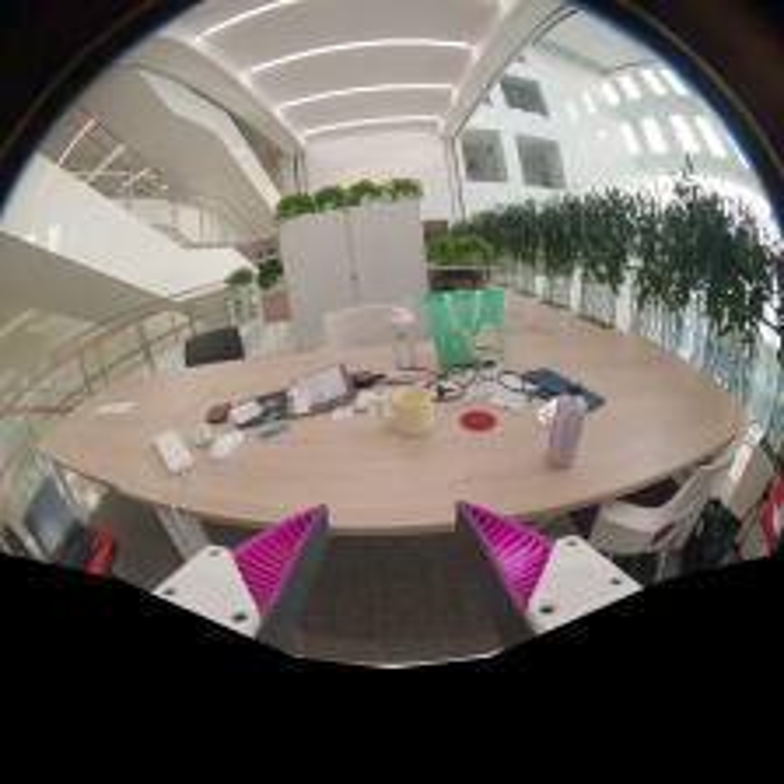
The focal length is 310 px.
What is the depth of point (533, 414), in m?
0.728
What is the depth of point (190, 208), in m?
3.785
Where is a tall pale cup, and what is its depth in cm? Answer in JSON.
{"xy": [565, 428], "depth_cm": 49.7}
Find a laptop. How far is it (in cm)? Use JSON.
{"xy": [316, 390], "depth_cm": 95.4}
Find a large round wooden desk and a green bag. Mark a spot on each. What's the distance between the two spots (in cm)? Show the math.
Large round wooden desk: pixel (351, 481), depth ≈ 58.3 cm
Green bag: pixel (467, 327), depth ≈ 98.7 cm
Offset in the image plane ≈ 51.0 cm
Depth offset = 98.7 - 58.3 = 40.4 cm
Straight-line distance = √(offset in the image plane² + depth offset²) = √(51.0² + 40.4²) = 65.1 cm
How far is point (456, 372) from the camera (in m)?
1.000
